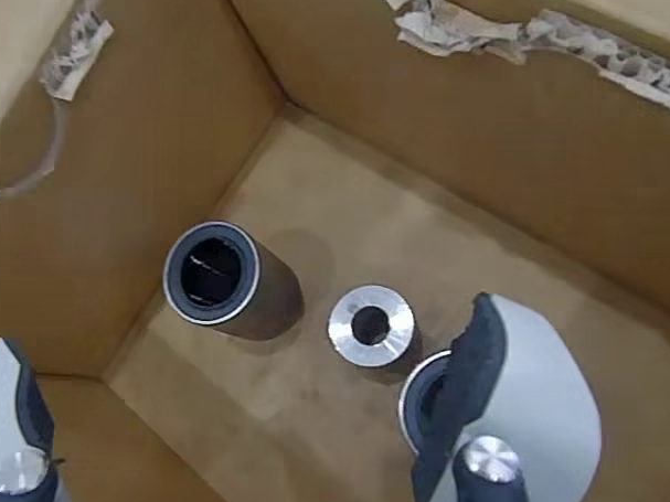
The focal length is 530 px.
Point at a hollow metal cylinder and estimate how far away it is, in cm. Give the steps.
Pixel: (266, 299)
Edge pixels: (201, 325), (264, 247)
Size in pixels = sqrt((264 - 201)^2 + (325 - 247)^2) = 100 px
Actual size: about 4.7 cm
Distance from the camera = focal length * actual size / size in pixels = 530 * 4.7 / 100 = 24.9 cm
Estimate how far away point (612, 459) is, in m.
0.236
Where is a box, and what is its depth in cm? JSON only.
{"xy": [639, 56], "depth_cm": 12.3}
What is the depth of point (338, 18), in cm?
19.4
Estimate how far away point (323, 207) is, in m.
0.309
